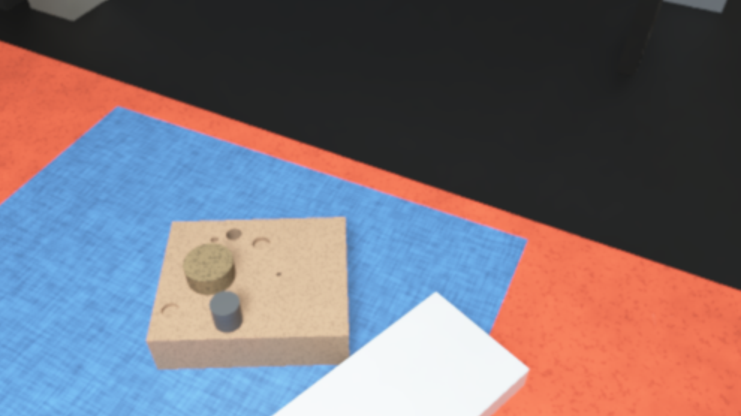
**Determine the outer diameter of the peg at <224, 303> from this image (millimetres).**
~28 mm

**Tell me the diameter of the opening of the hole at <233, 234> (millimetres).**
~17 mm

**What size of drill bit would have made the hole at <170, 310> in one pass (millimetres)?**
~17 mm

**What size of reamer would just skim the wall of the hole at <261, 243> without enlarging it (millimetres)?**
~18 mm

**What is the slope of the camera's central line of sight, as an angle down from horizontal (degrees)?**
~46 deg

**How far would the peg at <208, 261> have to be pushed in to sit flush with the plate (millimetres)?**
~21 mm

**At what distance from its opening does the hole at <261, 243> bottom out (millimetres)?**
~6 mm

